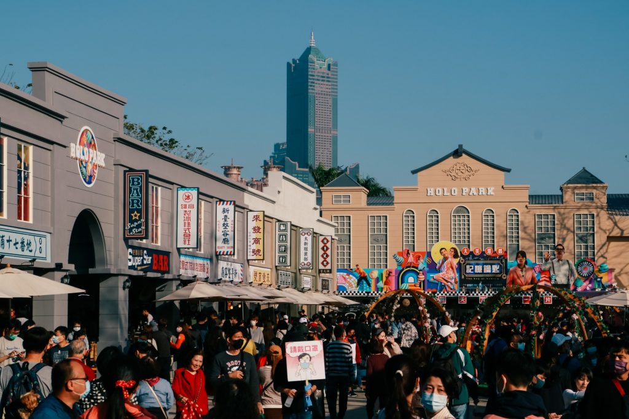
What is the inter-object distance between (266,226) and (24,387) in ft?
108

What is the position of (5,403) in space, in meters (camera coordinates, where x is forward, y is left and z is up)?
(8.62, 2.73, -1.72)

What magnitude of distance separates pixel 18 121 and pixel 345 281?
40.6m

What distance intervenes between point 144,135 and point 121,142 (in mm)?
28138

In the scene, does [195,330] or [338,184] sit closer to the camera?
[195,330]

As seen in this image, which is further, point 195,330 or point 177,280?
point 177,280

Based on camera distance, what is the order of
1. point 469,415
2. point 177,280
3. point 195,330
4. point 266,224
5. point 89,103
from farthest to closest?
point 266,224 → point 177,280 → point 89,103 → point 195,330 → point 469,415

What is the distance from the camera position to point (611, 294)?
30312 millimetres

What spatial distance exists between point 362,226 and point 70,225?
4299 cm

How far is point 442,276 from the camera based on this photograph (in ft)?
194

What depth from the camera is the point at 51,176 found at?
2358 cm

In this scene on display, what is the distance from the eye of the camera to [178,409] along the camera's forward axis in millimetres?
9969

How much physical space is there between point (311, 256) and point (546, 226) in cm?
2380

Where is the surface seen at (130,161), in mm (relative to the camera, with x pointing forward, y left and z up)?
(27734, 5228, 1361)

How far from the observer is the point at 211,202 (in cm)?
3484

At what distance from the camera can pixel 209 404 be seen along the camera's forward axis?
18.2 m

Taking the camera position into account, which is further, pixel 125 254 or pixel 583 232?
pixel 583 232

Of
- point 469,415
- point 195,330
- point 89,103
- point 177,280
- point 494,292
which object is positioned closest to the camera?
point 469,415

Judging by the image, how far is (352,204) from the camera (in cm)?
6662

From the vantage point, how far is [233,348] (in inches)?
449

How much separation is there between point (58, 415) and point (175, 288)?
24.3 meters

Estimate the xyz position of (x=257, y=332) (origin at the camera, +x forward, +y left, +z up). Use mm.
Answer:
(20062, 1181, -2538)

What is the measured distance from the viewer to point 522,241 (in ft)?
210
